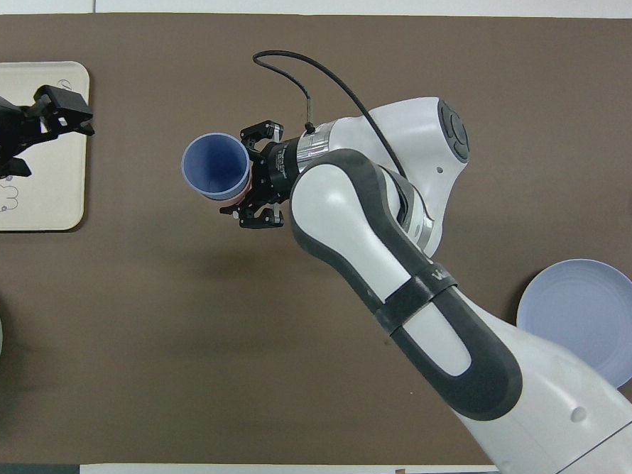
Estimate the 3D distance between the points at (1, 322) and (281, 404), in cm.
48.9
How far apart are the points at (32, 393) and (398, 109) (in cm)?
75.1
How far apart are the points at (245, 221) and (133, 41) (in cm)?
46.5
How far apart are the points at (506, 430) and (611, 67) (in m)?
0.81
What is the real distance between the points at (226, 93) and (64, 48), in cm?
30.5
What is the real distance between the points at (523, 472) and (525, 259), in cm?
56.7
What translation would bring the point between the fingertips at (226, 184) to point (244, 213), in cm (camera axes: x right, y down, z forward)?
3.1, 4.3, -4.1
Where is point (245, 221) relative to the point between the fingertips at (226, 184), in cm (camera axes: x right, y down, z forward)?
3.3, 5.5, -5.2
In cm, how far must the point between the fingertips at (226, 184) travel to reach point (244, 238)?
16.4
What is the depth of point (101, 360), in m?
0.83
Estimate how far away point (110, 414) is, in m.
0.81
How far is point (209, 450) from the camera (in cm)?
81.4
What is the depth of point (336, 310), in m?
0.84
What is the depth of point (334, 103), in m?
0.89
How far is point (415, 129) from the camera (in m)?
0.47
